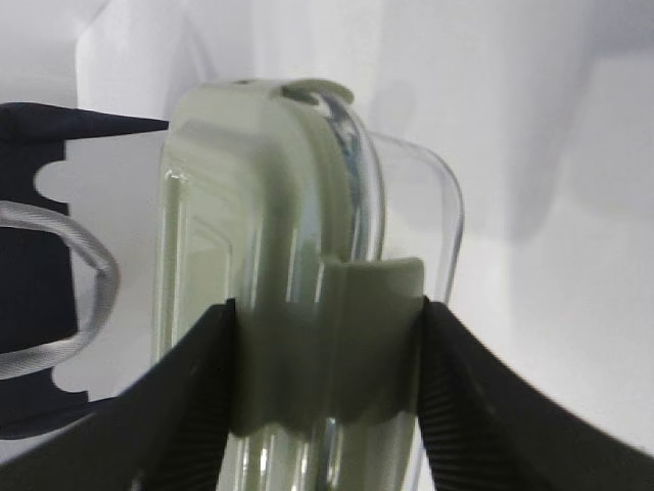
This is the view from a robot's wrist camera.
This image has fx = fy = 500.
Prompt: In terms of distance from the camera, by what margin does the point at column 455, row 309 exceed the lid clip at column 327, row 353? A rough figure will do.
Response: About 16 centimetres.

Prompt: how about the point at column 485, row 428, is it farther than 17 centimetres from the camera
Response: No

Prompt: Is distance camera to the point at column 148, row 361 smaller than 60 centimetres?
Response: Yes

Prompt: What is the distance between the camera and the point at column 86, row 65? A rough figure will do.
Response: Around 74 centimetres.

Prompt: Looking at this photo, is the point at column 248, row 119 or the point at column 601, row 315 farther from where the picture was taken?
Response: Probably the point at column 601, row 315.

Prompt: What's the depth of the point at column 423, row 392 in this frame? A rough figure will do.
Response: I'd say 11 centimetres.

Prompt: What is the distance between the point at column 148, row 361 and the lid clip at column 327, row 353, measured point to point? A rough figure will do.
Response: Just about 36 centimetres.

